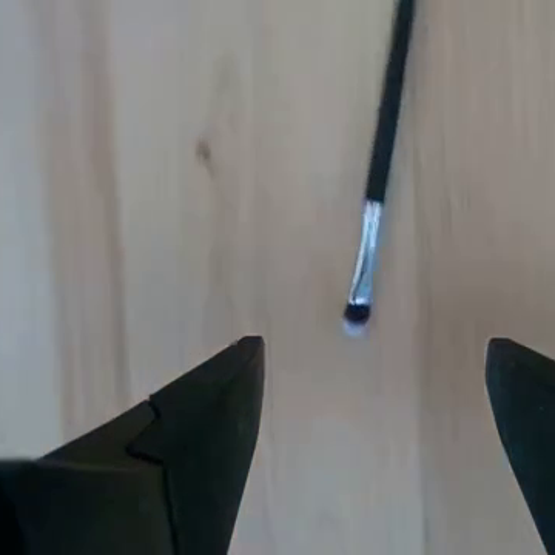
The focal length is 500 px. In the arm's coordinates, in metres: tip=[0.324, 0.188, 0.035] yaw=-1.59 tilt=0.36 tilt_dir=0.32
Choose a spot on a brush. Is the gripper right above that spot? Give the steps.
Brush: at (361, 287)
Going straight down, the gripper lands at: (385, 331)
Gap right in the image ~ -0.007 m
Gap up in the image ~ 0.013 m
Image right, in the arm's axes = (cos(yaw), sin(yaw)) = (cos(-1.59), sin(-1.59)) = (-0.019, -1.000)
Image up, in the arm's axes = (-sin(yaw), cos(yaw)) = (1.000, -0.019)
Move = gap right * image right + gap up * image up = -0.007 * (-0.019, -1.000) + 0.013 * (1.000, -0.019) = (0.013, 0.007) m
Target = tip + move = (0.324, 0.188) + (0.013, 0.007) = (0.337, 0.195) m
Length of the move = sqrt(0.013**2 + 0.007**2) = 0.015 m
Lined up (within 0.02 m)? 0.015 < 0.02, so yes
